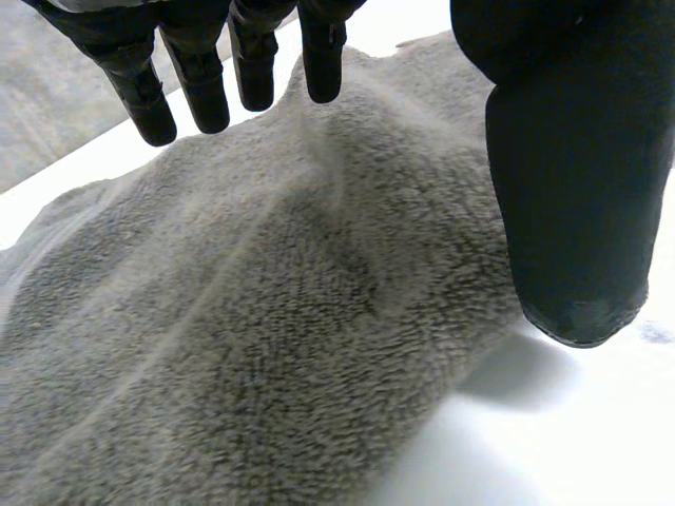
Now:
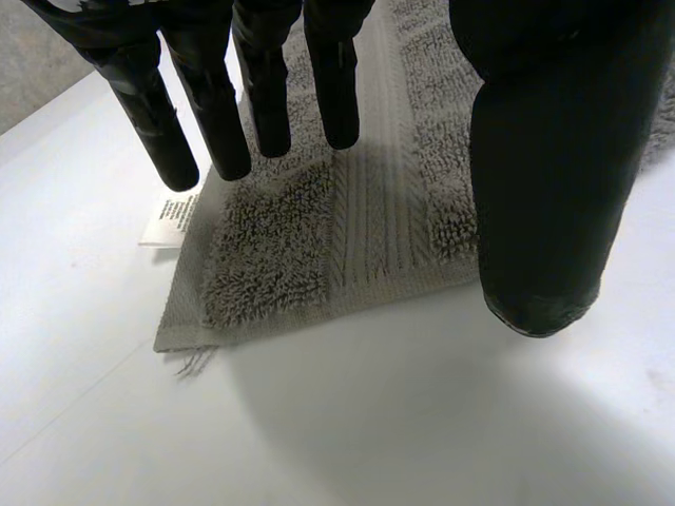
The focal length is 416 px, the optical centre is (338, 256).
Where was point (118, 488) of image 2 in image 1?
out of view
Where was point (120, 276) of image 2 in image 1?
out of view
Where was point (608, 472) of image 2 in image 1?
out of view
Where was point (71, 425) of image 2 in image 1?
out of view
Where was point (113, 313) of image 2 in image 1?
out of view
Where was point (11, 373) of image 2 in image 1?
out of view
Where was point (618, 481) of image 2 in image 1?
out of view
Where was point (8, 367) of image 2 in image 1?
out of view
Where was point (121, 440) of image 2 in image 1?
out of view
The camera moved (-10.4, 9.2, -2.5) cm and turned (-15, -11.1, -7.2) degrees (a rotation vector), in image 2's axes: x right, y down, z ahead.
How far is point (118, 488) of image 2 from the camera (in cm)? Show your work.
Same point in image 1: out of view, so can't triangulate
Depth by eye ≈ 13.6 cm
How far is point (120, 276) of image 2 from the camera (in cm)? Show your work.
Same point in image 1: out of view, so can't triangulate
Depth by eye ≈ 20.9 cm
